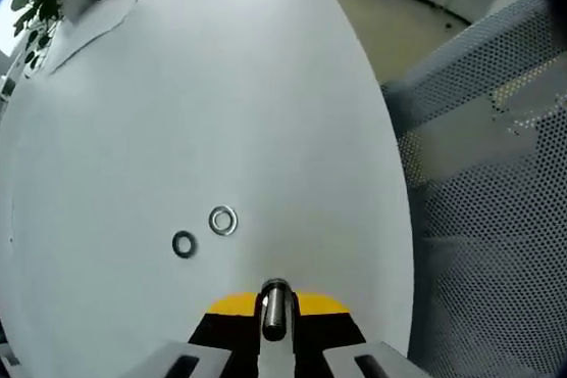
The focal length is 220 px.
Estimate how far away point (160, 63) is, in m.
0.167
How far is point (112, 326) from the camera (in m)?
0.131
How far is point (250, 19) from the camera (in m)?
0.170
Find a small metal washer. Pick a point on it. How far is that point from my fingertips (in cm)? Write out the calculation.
Where the fingertips would meet: at (267, 280), depth ≈ 12.4 cm
Small metal washer: at (220, 209), depth ≈ 14.1 cm
Forward = object depth - fingertip depth = 14.1 - 12.4 = 1.7 cm
Right of the fingertips ≈ -3.2 cm
Down from the fingertips ≈ -4.2 cm
Straight-line distance = √(forward² + right² + down²) = √(1.7² + (-3.2)² + (-4.2)²) = 5.5 cm
